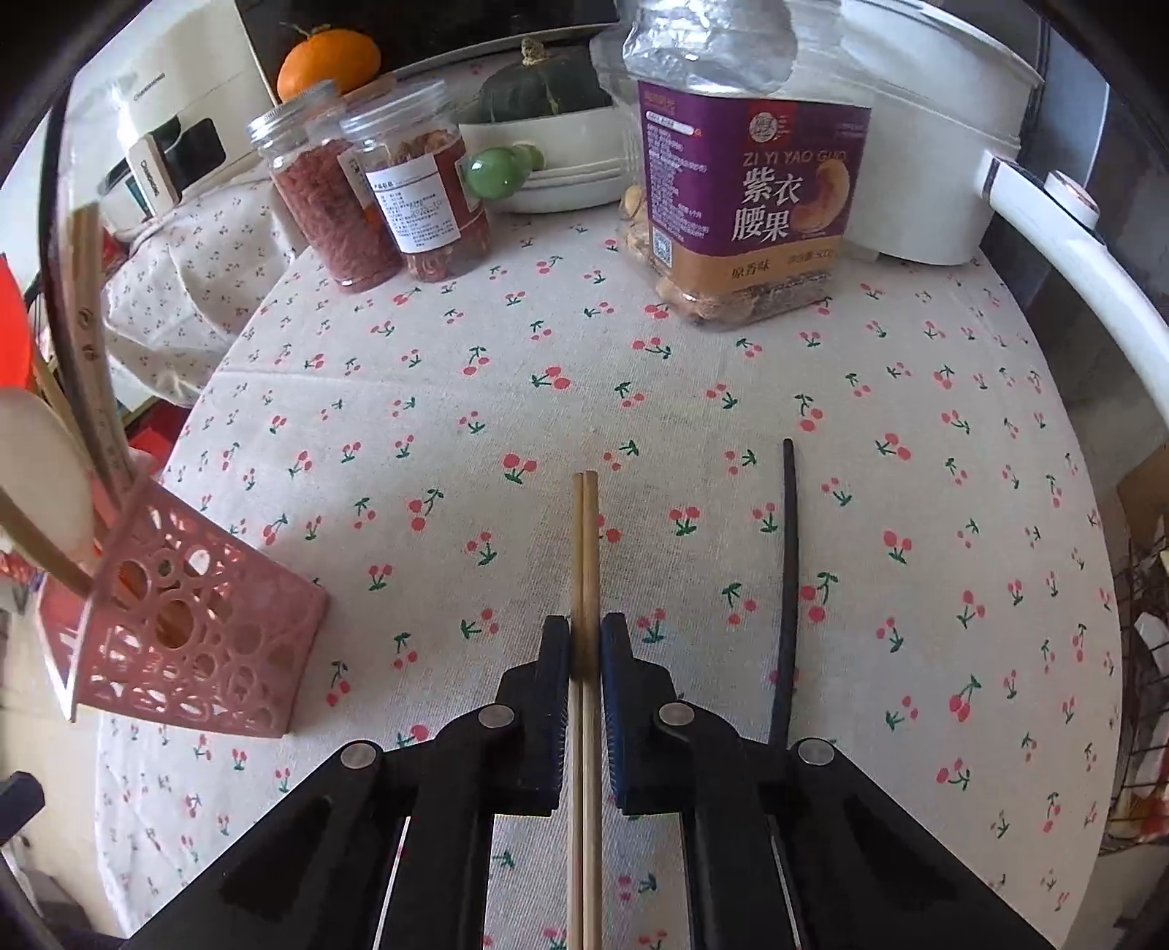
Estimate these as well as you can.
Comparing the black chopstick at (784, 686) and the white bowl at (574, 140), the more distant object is the white bowl.
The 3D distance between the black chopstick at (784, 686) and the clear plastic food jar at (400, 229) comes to 27.8 cm.
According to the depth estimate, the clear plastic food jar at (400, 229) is 19.7 cm from the camera.
